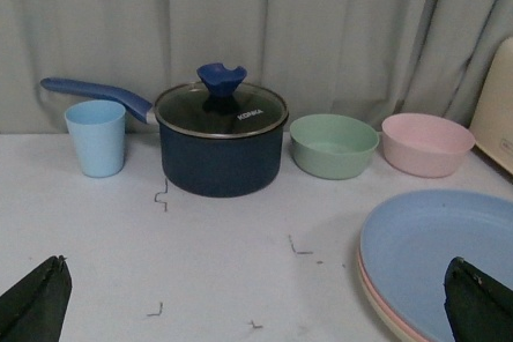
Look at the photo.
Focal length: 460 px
1. How far across, left or right, is the blue plate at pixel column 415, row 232 from the jaws? Reply in plain English.
Maybe 22 centimetres right.
2. how far ahead of the gripper tips is the blue plate along its axis
Reply in plain English.
31 centimetres forward.
